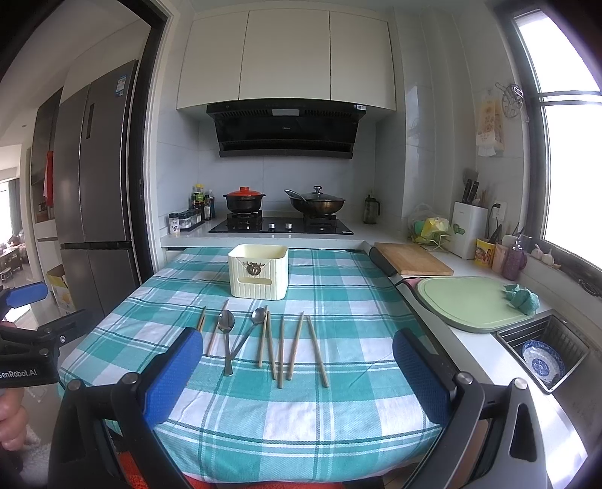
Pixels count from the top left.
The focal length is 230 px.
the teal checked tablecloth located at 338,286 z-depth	74.8 centimeters.
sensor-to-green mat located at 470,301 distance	48.3 centimeters.
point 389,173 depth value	126.1 centimeters.
